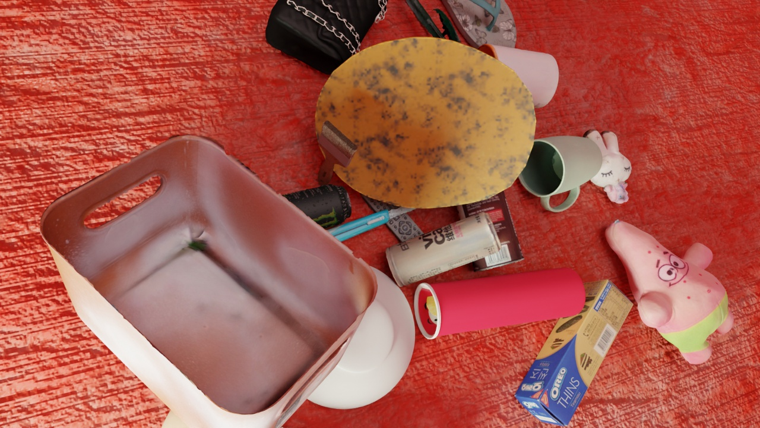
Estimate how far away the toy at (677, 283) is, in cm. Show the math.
Opposite edges: (628, 223), (689, 363)
True size: about 22.5 cm
Apparent size = sqrt((689 - 628)^2 + (363 - 223)^2) = 153 px
Focal length: about 540 px
Distance = focal length * true size / apparent size = 540 * 22.5 / 153 = 79.4 cm
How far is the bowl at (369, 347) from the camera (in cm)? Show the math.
Opposite edges: (387, 275), (323, 406)
True size: about 17.3 cm
Apparent size = sqrt((387 - 323)^2 + (406 - 275)^2) = 146 px
Distance = focal length * true size / apparent size = 540 * 17.3 / 146 = 64.0 cm
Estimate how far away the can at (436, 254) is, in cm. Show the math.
Opposite edges: (389, 269), (495, 229)
True size: about 14.1 cm
Apparent size = sqrt((495 - 389)^2 + (269 - 229)^2) = 113 px
Distance = focal length * true size / apparent size = 540 * 14.1 / 113 = 67.4 cm
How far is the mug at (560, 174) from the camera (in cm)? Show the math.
Opposite edges: (593, 141), (543, 207)
True size: about 12.0 cm
Apparent size = sqrt((593 - 543)^2 + (207 - 141)^2) = 83 px
Distance = focal length * true size / apparent size = 540 * 12.0 / 83 = 78.1 cm
